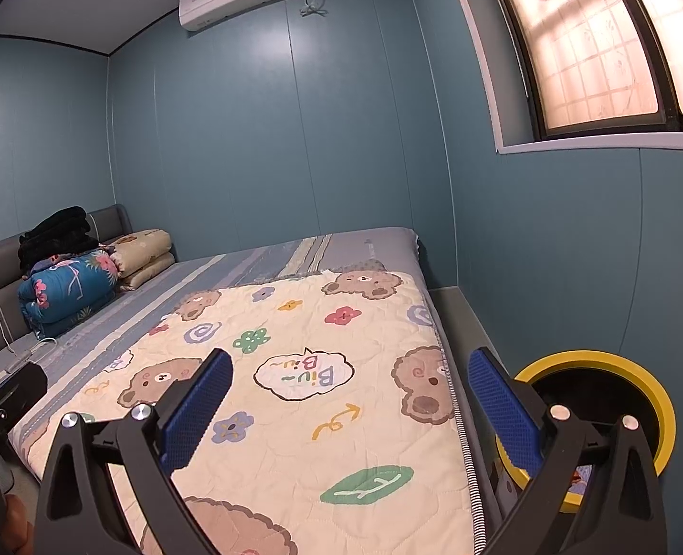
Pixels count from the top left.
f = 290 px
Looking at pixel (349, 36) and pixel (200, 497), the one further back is pixel (349, 36).
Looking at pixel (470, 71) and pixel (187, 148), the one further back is pixel (187, 148).
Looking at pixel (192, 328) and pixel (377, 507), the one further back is pixel (192, 328).
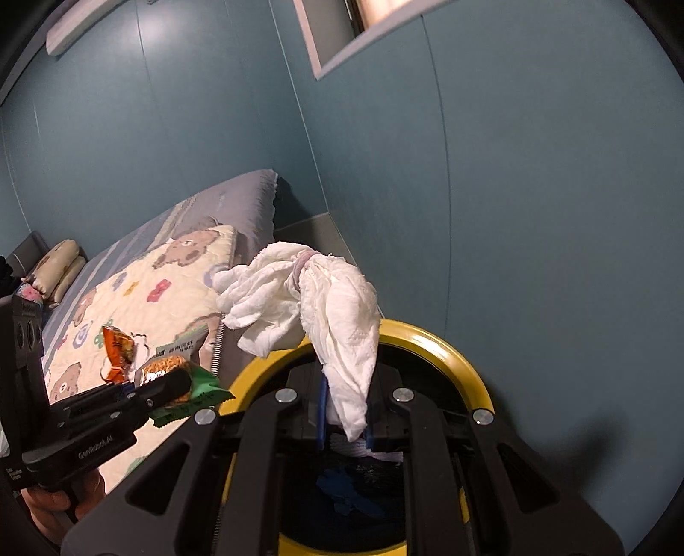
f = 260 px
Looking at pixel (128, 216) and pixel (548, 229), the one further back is pixel (128, 216).
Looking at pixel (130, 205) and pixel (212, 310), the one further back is pixel (130, 205).
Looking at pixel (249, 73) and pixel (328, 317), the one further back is pixel (249, 73).
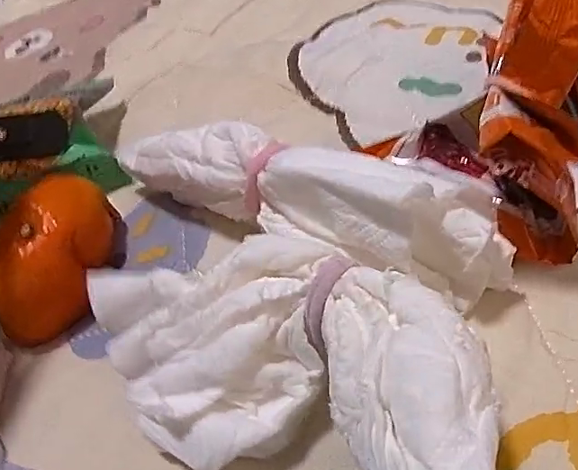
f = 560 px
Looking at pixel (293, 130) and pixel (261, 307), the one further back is pixel (293, 130).
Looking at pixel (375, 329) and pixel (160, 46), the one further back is pixel (160, 46).
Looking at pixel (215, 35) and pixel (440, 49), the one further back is pixel (215, 35).
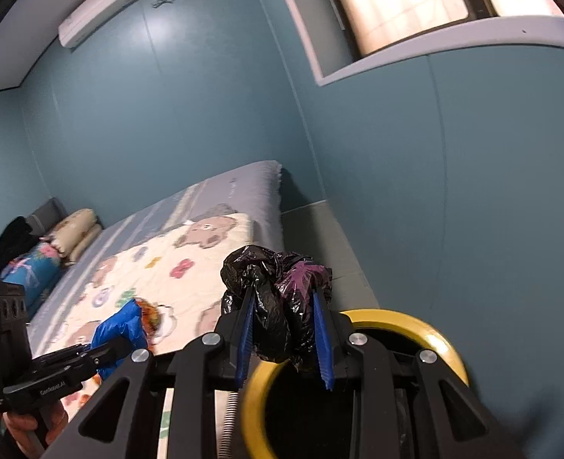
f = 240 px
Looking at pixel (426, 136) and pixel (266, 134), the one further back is pixel (266, 134).
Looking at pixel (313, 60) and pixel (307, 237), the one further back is pixel (307, 237).
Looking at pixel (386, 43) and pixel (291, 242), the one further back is pixel (291, 242).
